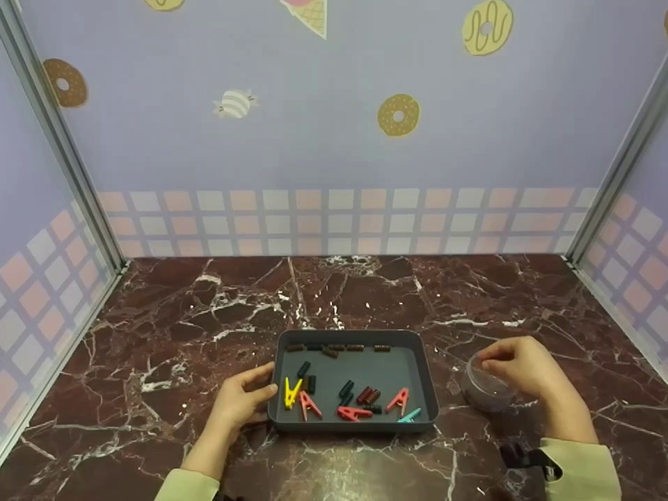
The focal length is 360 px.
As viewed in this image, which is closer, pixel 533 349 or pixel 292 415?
pixel 533 349

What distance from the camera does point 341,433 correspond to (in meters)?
0.581

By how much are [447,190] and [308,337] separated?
1.571ft

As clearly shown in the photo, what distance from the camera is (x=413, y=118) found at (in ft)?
2.558

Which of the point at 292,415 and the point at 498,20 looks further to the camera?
the point at 498,20

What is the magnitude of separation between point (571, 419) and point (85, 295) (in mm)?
957

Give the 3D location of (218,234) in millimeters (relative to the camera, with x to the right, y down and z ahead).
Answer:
(-296, -39, 925)

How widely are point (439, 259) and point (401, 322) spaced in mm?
252

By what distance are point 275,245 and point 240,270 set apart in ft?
0.372

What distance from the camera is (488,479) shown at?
535 mm

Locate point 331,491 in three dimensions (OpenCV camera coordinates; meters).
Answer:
(-0.004, 0.346, 0.516)

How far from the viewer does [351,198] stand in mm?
878

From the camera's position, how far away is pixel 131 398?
0.616 m

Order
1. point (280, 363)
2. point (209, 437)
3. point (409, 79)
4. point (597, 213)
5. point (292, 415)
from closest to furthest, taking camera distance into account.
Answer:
point (209, 437) < point (292, 415) < point (280, 363) < point (409, 79) < point (597, 213)

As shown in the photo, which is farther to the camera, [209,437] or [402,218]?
[402,218]

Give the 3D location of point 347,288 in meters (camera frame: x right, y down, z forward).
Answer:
(0.031, 0.088, 0.851)

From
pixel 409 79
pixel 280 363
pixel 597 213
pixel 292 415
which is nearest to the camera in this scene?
pixel 292 415

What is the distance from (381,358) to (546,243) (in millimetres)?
596

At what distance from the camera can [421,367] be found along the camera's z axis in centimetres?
66.2

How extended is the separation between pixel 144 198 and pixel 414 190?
0.642 metres

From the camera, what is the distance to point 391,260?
93.7 cm

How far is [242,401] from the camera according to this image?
0.531 m

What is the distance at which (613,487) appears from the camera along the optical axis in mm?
429
